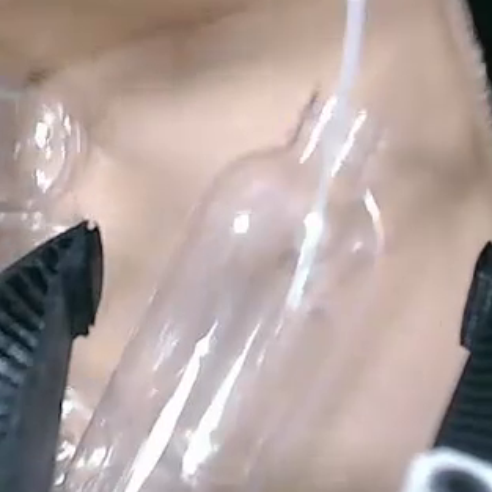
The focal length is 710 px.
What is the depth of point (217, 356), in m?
0.184
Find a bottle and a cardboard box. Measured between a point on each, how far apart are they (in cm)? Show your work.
Bottle: at (231, 351), depth ~ 18.2 cm
Cardboard box: at (183, 22), depth ~ 19.3 cm
Gap in the image plane ~ 8.7 cm
Depth gap = 19.3 - 18.2 = 1.1 cm
Total distance = sqrt(gap in the image plane**2 + depth gap**2) = sqrt(8.7**2 + 1.1**2) = 8.8 cm
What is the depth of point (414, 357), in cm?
16.0
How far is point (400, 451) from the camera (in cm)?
16.0
